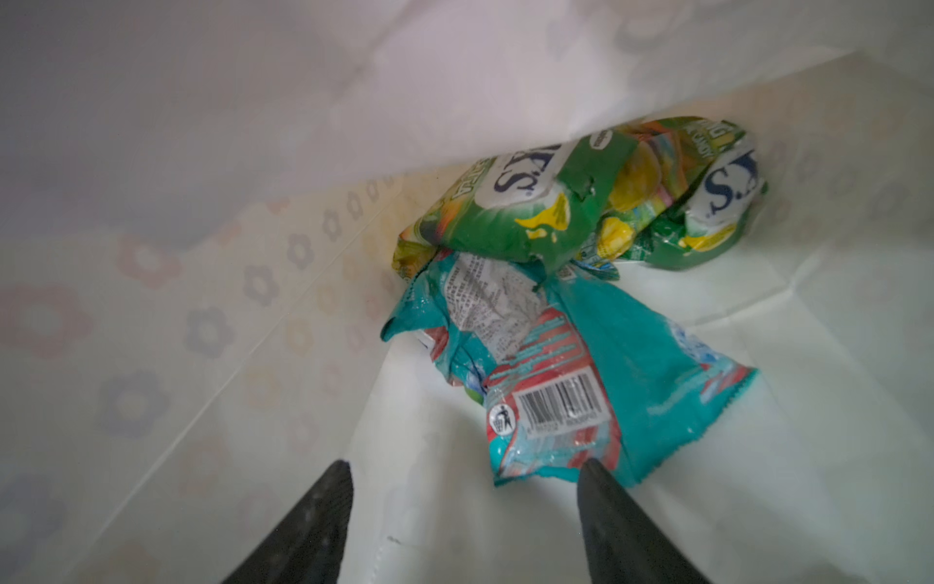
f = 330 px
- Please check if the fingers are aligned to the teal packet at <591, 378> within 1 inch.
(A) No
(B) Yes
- (A)
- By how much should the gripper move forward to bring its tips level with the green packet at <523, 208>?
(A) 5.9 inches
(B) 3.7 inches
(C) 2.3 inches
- (B)
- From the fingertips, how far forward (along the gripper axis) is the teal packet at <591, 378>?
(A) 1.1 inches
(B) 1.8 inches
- (B)
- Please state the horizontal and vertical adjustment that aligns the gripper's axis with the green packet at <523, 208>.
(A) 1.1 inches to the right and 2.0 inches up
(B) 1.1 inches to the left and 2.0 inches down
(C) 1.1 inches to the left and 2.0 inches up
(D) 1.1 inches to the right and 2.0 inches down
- (A)
